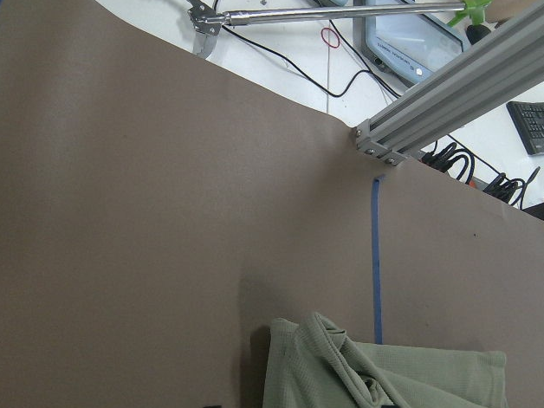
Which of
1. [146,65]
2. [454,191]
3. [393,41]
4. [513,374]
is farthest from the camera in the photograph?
[393,41]

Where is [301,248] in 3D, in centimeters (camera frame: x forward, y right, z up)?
(38.8, 2.9, -4.3)

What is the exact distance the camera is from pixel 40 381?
247mm

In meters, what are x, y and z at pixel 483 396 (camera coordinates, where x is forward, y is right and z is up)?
(0.443, 0.235, -0.214)

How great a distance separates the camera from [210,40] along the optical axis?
536 mm

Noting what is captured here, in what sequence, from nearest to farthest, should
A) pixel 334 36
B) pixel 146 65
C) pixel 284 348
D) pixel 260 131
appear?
pixel 284 348
pixel 146 65
pixel 260 131
pixel 334 36

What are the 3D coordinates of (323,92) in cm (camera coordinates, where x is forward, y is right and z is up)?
(65.1, 8.3, 18.0)

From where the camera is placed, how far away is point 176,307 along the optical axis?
0.306 m

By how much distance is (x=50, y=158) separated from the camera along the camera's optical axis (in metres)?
0.296

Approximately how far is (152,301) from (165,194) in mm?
88

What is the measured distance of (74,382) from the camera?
25.6 centimetres

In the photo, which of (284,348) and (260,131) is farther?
(260,131)

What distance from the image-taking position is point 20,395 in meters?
0.239

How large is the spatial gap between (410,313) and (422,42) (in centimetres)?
63.2

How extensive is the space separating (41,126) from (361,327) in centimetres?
32.8

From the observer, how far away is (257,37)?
0.612 meters

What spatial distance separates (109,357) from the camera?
0.890ft

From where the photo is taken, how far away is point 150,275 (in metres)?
0.304

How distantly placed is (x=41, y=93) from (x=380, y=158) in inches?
14.03

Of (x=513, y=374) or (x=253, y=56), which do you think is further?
(x=253, y=56)

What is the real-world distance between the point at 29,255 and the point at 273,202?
206 mm

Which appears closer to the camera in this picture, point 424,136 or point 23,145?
point 23,145

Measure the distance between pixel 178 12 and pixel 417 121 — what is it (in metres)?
0.348
